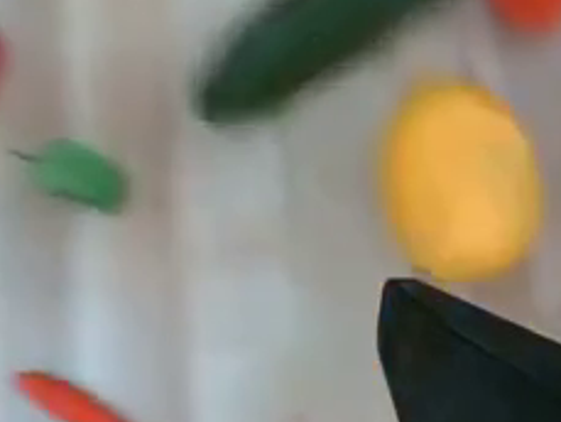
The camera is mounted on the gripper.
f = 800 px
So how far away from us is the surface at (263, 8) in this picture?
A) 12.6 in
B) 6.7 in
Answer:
A) 12.6 in
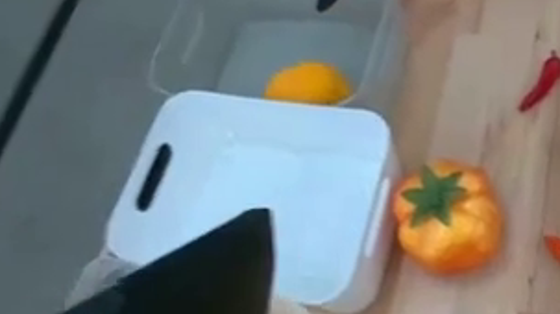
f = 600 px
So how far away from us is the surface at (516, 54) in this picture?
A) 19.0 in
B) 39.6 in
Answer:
A) 19.0 in
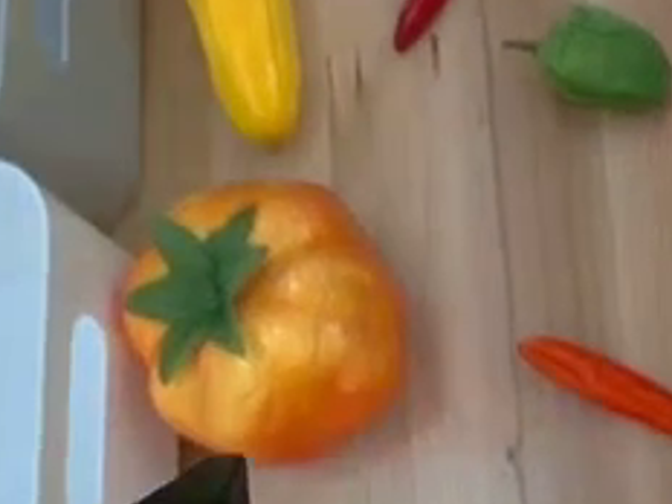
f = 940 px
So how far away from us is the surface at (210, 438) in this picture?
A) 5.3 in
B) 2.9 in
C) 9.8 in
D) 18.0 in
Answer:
C) 9.8 in
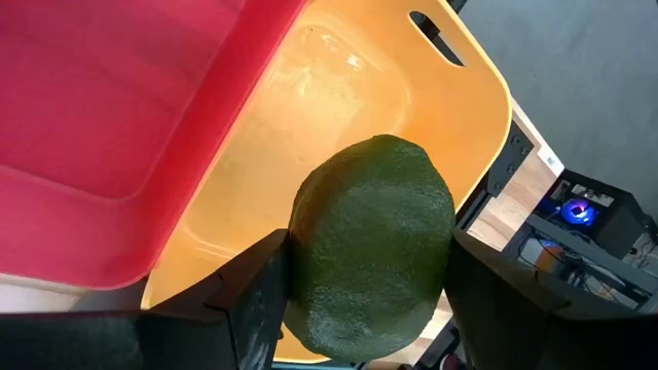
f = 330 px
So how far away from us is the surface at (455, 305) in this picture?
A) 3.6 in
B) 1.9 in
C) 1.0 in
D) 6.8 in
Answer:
A) 3.6 in
